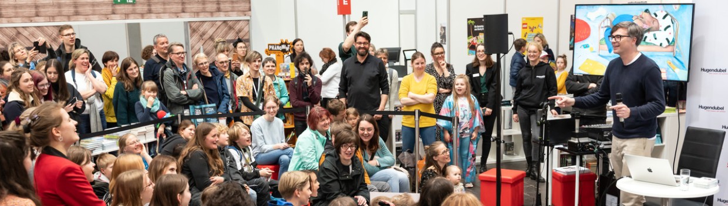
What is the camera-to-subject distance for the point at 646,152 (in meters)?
4.82

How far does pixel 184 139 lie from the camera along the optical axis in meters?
5.05

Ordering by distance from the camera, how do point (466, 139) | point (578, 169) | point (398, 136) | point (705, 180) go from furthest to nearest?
point (398, 136), point (466, 139), point (578, 169), point (705, 180)

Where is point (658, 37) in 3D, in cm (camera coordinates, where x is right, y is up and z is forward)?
(262, 58, 576)

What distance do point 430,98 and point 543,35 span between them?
330cm

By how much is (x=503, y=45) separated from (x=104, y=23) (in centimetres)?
651

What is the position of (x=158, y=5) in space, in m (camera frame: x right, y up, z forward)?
(-2.86, 1.36, 9.01)

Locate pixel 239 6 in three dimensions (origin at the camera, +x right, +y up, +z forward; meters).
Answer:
(-1.78, 1.38, 9.28)

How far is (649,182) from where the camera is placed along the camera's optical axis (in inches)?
173

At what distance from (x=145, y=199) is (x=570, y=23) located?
718cm

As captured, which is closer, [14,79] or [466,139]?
[14,79]

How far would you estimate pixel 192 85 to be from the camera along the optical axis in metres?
6.24

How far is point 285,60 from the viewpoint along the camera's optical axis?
314 inches

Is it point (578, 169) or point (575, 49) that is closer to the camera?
point (578, 169)

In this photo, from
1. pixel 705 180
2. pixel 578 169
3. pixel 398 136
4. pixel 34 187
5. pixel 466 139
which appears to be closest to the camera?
pixel 34 187

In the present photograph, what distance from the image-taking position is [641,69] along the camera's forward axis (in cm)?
462

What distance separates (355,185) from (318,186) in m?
0.34

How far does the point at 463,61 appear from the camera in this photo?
8859 millimetres

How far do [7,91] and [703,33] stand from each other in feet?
18.1

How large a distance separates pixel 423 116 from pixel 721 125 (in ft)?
8.35

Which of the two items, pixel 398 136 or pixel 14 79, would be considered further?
pixel 398 136

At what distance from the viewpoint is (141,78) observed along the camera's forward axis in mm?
6266

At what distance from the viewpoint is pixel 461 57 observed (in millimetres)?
8844
